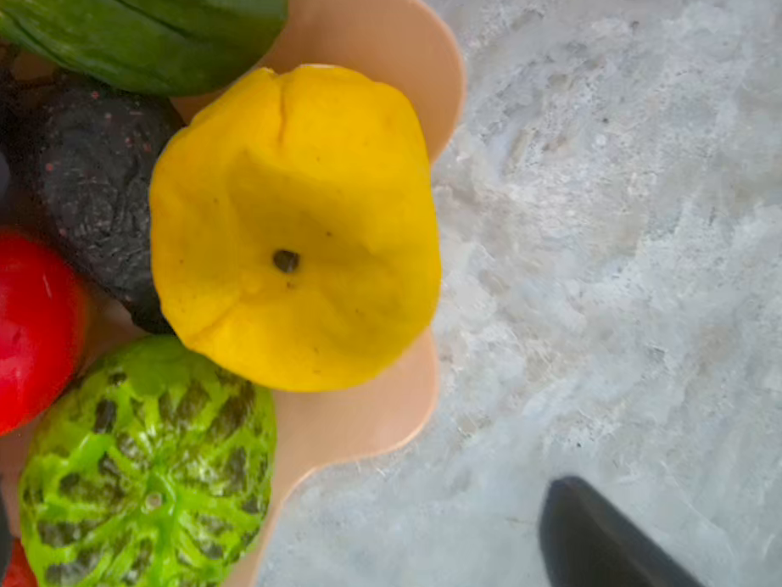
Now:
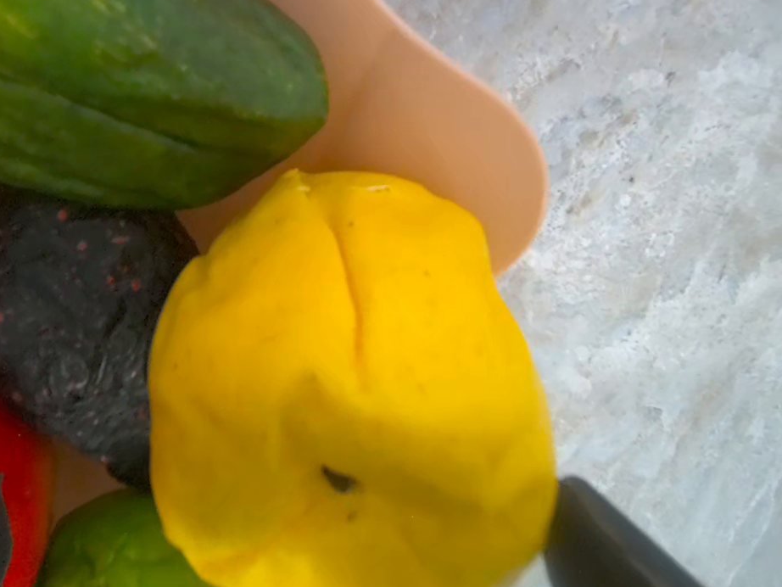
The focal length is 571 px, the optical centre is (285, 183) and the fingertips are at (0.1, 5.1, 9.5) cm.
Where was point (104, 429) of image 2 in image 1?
[127, 267]
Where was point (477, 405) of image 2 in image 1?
[358, 172]
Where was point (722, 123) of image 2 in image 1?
[693, 68]
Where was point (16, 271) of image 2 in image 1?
[62, 134]
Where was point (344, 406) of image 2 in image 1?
[265, 167]
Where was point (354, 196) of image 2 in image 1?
[298, 69]
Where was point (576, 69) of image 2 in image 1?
[539, 18]
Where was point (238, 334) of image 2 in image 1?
[202, 137]
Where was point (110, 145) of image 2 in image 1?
[121, 27]
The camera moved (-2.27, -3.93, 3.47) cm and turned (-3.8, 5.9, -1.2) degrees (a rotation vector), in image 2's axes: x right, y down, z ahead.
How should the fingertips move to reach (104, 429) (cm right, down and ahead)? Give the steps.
In image 1: (127, 267)
Lens distortion: small
Corrected for the turn = (127, 267) rotated by (3.8, -5.9, 1.2) degrees = (62, 227)
Shift in y = 227 - 429 = -202 px
Pixels from centre = 227 - 183 = 44 px
Depth = (focal length * move down - pixels from centre * move ahead) / shift = (571 * (-3.93) - 44 * 3.47) / (-202) = (-2244.03 - 152.68) / (-202) = -2396.71 / (-202) = 11.9 cm
Right of the camera: about -3.7 cm
Down from the camera: about 4.7 cm
From the fingertips = (right, down, depth) - fingertips = (-3.7, 4.7, 11.9) - (0.1, 5.1, 9.5) = (-3.8, -0.4, 2.4) cm
Between the fingers? no
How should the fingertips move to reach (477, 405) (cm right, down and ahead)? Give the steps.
In image 1: (358, 172)
Lens distortion: small
Corrected for the turn = (358, 172) rotated by (3.8, -5.9, 1.2) degrees = (300, 135)
Shift in y = 135 - 405 = -270 px
Pixels from centre = 135 - 183 = -48 px
Depth = (focal length * move down - pixels from centre * move ahead) / shift = (571 * (-3.93) - (-48) * 3.47) / (-270) = (-2244.03 - (-166.56)) / (-270) = -2077.47 / (-270) = 7.7 cm
Right of the camera: about 2.6 cm
Down from the camera: about 2.8 cm
From the fingertips = (right, down, depth) - fingertips = (2.6, 2.8, 7.7) - (0.1, 5.1, 9.5) = (2.5, -2.3, -1.8) cm
Between the fingers? no
